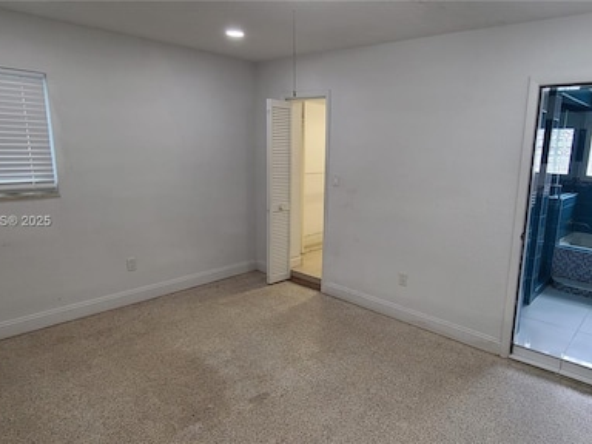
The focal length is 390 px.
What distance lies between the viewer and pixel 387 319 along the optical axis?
340cm

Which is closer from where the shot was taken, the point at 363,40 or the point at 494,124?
the point at 494,124

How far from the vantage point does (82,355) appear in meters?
2.97

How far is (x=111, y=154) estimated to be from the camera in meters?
3.55

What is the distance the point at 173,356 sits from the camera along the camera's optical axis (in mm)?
2908

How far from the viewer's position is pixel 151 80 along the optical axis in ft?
12.1

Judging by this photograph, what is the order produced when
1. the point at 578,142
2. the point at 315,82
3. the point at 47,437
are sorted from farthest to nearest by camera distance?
the point at 578,142 → the point at 315,82 → the point at 47,437

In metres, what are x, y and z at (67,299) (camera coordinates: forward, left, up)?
(3.53, 1.86, -0.65)

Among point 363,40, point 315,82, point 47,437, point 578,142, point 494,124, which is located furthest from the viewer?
point 578,142

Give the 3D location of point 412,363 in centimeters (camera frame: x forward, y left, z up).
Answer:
(269, -84, -101)

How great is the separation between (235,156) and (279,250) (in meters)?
1.14

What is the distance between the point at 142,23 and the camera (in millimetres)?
3100

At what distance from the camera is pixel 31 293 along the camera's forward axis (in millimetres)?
3356

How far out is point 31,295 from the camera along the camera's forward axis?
336cm

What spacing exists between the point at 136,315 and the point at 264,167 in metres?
1.97

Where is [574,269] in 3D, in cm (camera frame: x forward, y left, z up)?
(382, -298, -51)

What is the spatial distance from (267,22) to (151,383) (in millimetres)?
2549

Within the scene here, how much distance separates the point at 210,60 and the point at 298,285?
2457 millimetres

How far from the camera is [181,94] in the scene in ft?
12.7

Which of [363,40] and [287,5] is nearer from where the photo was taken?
[287,5]

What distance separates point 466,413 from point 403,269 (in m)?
1.36

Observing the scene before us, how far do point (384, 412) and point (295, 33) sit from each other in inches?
109
